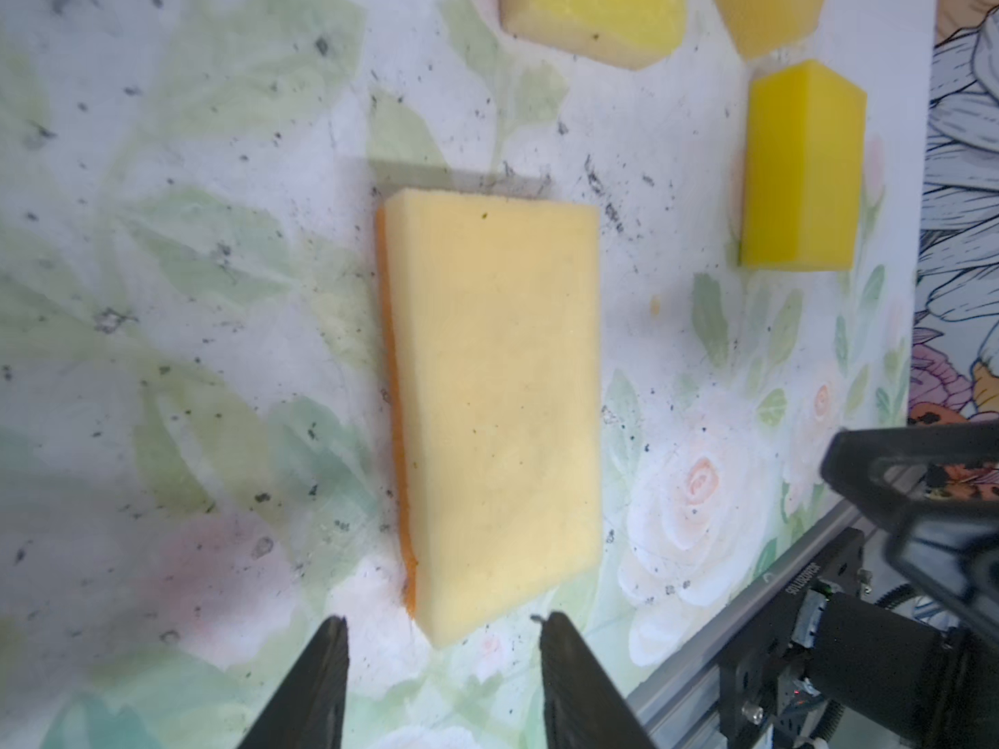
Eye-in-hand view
<question>If image x increased to the left instead, would the x of the rough yellow sponge near 488,270 minus the x of the golden yellow sponge near 771,18 be positive or negative? Answer in JSON.</question>
<answer>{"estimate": "positive"}</answer>
<question>Pulled directly away from the camera, would the rough yellow sponge near 488,270 lead the way ahead of the golden yellow sponge near 771,18? Answer in JSON.</question>
<answer>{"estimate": "no"}</answer>
<question>Which direction, left or right as seen in the image, should the golden yellow sponge near 771,18 be nudged to get it farther from the rough yellow sponge near 488,270? Answer in JSON.</question>
<answer>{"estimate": "right"}</answer>
<question>Which of the small-looking yellow sponge near 625,26 or the rough yellow sponge near 488,270 would a wiper moving downward from the image's top border reach sooner? Answer in JSON.</question>
<answer>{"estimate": "the small-looking yellow sponge"}</answer>
<question>In a y-up frame laid over the photo, is the y component of the offset vector from the rough yellow sponge near 488,270 toward the small-looking yellow sponge near 625,26 positive or negative? Answer in JSON.</question>
<answer>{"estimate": "positive"}</answer>
<question>Pulled directly away from the camera, would the golden yellow sponge near 771,18 lead the way ahead of the rough yellow sponge near 488,270? Answer in JSON.</question>
<answer>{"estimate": "yes"}</answer>
